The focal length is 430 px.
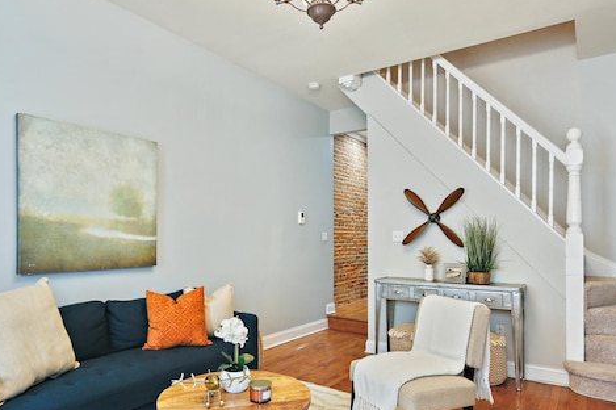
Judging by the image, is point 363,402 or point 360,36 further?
point 360,36

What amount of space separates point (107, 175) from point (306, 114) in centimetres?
301

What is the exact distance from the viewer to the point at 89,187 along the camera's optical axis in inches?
117

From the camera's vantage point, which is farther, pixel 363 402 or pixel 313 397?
pixel 313 397

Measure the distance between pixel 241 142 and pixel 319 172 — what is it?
1.56 meters

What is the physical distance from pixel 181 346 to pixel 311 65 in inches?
118

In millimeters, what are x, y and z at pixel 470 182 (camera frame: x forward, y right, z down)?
(4242, 1550, -211)

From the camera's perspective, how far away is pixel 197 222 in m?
3.92

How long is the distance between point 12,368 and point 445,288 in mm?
3381

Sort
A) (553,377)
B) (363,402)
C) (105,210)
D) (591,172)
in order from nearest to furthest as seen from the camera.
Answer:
1. (363,402)
2. (105,210)
3. (553,377)
4. (591,172)

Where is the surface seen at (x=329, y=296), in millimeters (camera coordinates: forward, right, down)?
(5879, 280, 1272)

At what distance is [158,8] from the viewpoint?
3315mm

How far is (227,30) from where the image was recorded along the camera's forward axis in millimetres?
3682

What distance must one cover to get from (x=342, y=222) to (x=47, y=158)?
4.39 meters

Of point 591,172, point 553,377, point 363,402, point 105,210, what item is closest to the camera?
point 363,402

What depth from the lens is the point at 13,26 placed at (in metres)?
2.66

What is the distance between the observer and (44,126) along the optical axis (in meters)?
2.74

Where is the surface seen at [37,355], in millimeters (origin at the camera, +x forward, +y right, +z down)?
(2126, -1442, 800)

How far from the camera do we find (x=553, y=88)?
4.75m

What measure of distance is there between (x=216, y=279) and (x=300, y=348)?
133 cm

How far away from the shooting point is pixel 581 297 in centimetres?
360

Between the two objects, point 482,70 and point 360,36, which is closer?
point 360,36

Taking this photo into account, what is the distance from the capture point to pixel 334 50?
13.5 ft
